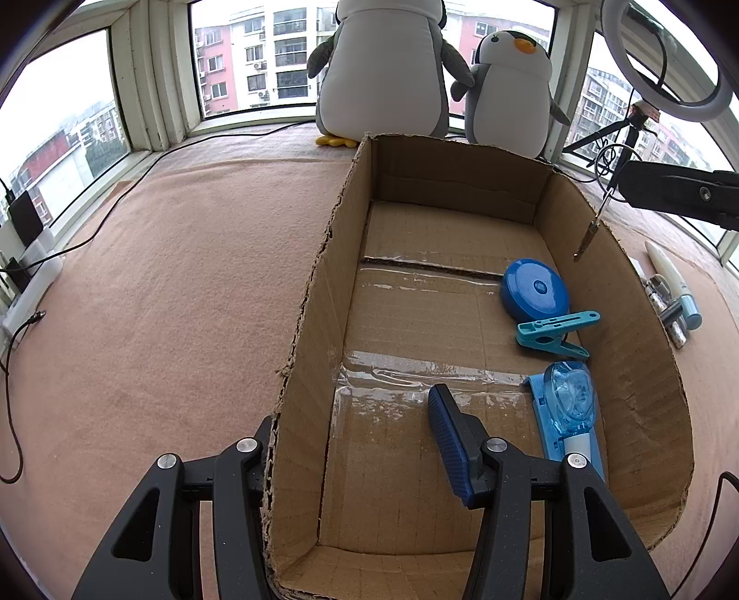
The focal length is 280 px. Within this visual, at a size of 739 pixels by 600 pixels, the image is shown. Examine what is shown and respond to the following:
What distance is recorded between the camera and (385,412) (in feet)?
0.412

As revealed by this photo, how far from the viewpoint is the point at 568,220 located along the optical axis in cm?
17.5

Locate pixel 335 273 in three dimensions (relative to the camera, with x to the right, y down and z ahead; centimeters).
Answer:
(-1.5, -1.8, 12.2)

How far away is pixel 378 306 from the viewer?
164 millimetres

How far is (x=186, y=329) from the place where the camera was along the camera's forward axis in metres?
0.151

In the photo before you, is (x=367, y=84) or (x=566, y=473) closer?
(x=566, y=473)

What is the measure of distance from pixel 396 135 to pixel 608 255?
0.570 feet

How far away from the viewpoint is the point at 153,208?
9.40 inches

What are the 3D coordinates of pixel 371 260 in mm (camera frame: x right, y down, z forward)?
(0, -35, 183)

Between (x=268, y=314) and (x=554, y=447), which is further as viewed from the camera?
(x=268, y=314)

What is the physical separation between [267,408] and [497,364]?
0.122m

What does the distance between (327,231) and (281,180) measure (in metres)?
0.197

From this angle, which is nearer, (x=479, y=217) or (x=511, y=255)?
(x=511, y=255)

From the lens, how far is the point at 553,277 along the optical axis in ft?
0.534

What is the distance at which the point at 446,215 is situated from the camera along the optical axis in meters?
0.221

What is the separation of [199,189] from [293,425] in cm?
30.2

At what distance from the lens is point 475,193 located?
21.4 cm

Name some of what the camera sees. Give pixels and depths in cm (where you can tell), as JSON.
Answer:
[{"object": "box", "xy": [319, 296], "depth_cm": 10.0}, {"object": "key ring", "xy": [608, 162]}]
